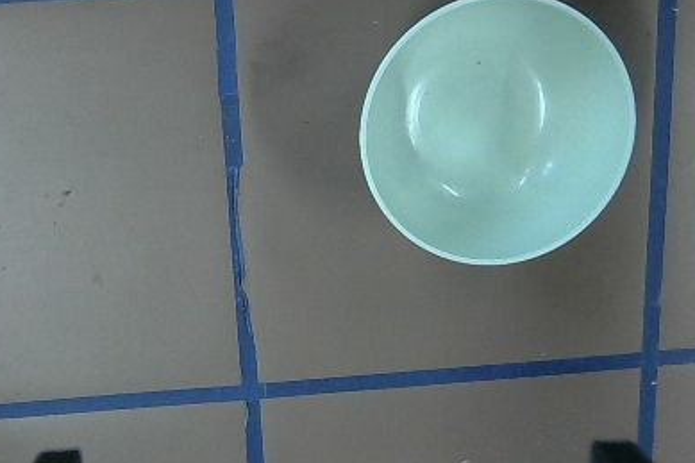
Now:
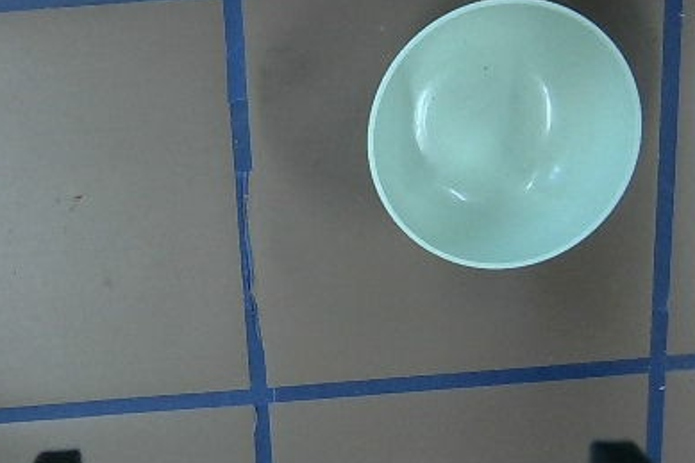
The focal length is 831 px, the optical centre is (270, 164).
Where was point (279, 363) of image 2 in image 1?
[270, 359]
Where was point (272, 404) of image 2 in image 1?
[263, 400]
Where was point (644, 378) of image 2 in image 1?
[636, 373]
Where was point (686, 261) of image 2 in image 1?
[679, 257]
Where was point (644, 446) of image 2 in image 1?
[638, 442]
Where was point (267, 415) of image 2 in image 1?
[257, 411]
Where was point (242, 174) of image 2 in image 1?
[233, 169]
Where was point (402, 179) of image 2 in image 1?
[395, 175]
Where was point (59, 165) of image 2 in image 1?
[48, 160]
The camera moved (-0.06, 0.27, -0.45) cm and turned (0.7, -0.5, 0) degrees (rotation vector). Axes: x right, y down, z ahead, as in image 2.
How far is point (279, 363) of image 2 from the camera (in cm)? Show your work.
Match in image 1: (270, 359)
Lens distortion: small
Without the rotation = (270, 359) rotated by (-0.7, 0.5, 0) degrees = (277, 370)
Shift in y = 370 - 363 = 7 px, too small to triangulate
Depth ~ 49.5 cm
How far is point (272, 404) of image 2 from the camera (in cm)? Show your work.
Match in image 1: (263, 400)
Lens distortion: small
Without the rotation = (263, 400) rotated by (-0.7, 0.5, 0) degrees = (270, 411)
Shift in y = 411 - 404 = 7 px, too small to triangulate
Depth ~ 50.1 cm
